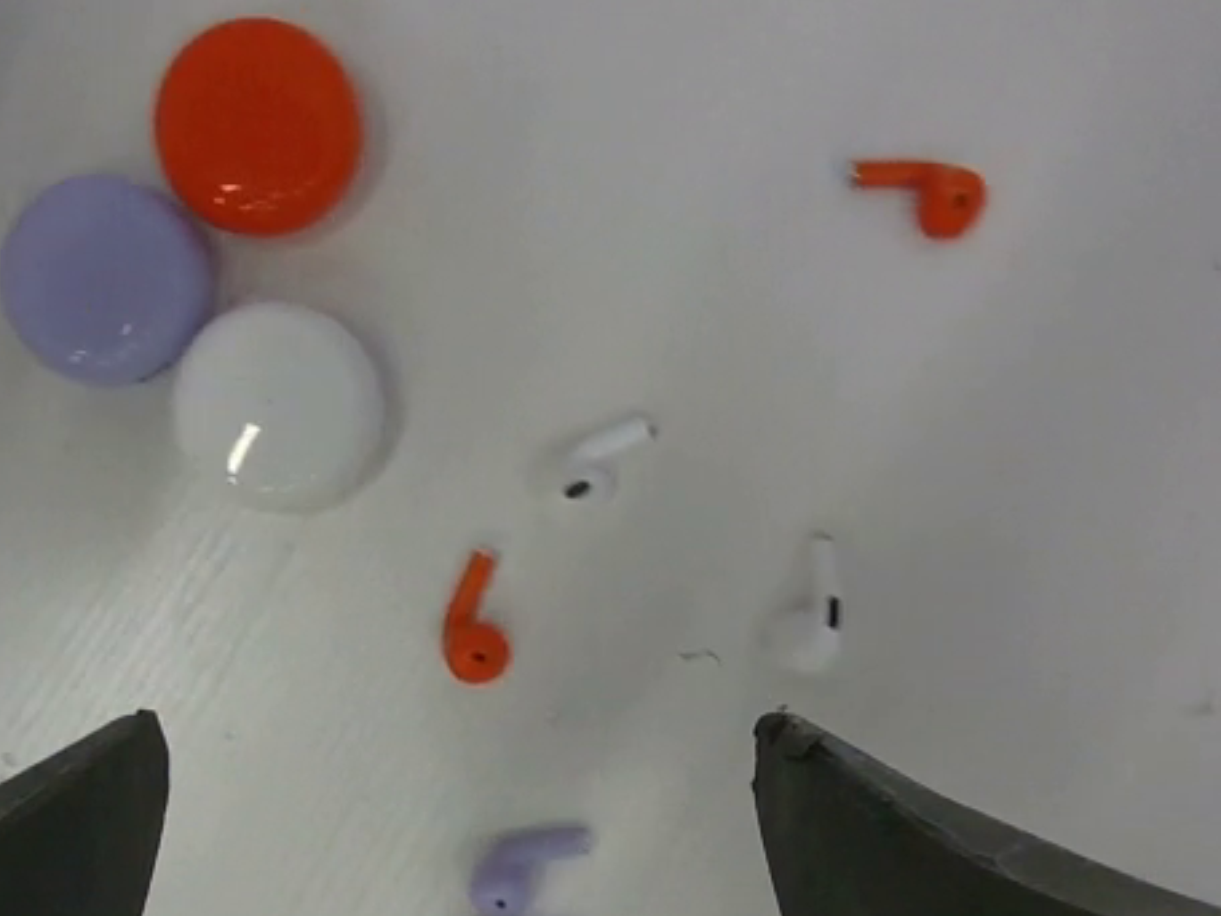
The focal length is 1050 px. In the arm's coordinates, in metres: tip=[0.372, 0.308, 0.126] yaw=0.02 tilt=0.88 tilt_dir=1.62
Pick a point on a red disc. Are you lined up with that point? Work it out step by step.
Red disc: pixel (261, 129)
Spot straight below the gripper: (472, 682)
Offset right in the picture ≈ -0.048 m
Offset up in the picture ≈ 0.127 m
Picture right, in the arm's axes = (cos(yaw), sin(yaw)) = (cos(0.02), sin(0.02)) = (1.000, 0.020)
Picture up, in the arm's axes = (-sin(yaw), cos(yaw)) = (-0.020, 1.000)
Move = offset right × picture right + offset up × picture up = -0.048 × (1.000, 0.020) + 0.127 × (-0.020, 1.000) = (-0.051, 0.126) m
New position = tip + move = (0.372, 0.308) + (-0.051, 0.126) = (0.321, 0.434) m
Distance to move = √((-0.051)² + 0.126²) = 0.136 m
Lined up (within 0.02 m)? 0.136 ≥ 0.02, so no
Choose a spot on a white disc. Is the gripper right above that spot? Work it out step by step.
White disc: pixel (277, 387)
Spot straight below the gripper: (472, 682)
Offset right in the picture ≈ -0.046 m
Offset up in the picture ≈ 0.070 m
Picture right, in the arm's axes = (cos(yaw), sin(yaw)) = (cos(0.02), sin(0.02)) = (1.000, 0.020)
Picture up, in the arm's axes = (-sin(yaw), cos(yaw)) = (-0.020, 1.000)
Move = offset right × picture right + offset up × picture up = -0.046 × (1.000, 0.020) + 0.070 × (-0.020, 1.000) = (-0.047, 0.069) m
New position = tip + move = (0.372, 0.308) + (-0.047, 0.069) = (0.325, 0.377) m
Distance to move = √((-0.047)² + 0.069²) = 0.083 m
Lined up (within 0.02 m)? 0.083 ≥ 0.02, so no
